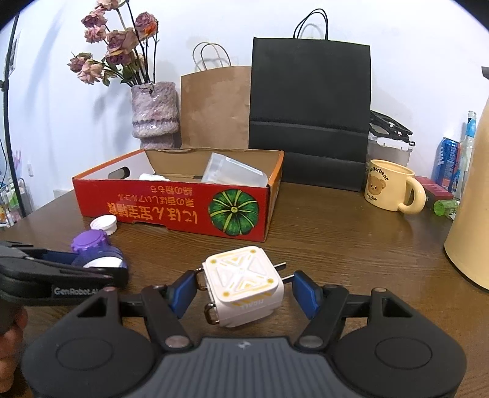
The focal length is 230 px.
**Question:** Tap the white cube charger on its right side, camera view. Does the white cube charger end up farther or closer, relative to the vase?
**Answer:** closer

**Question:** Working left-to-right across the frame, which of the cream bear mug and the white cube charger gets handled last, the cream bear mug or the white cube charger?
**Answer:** the cream bear mug

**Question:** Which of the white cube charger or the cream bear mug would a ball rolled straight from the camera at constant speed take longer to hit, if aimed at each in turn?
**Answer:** the cream bear mug

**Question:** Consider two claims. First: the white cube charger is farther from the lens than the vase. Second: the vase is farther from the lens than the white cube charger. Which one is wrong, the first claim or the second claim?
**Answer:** the first claim

